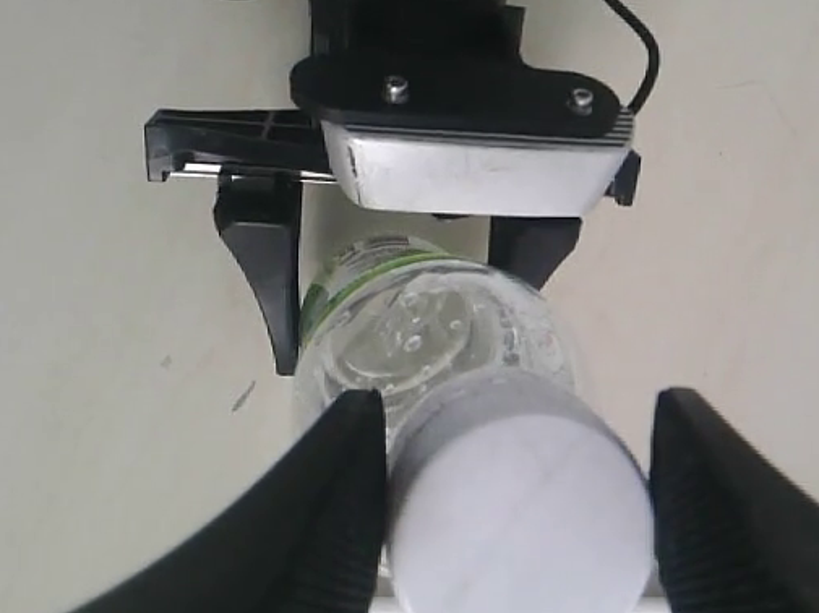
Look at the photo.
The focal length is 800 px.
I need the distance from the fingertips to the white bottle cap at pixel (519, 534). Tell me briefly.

1.8 cm in a straight line.

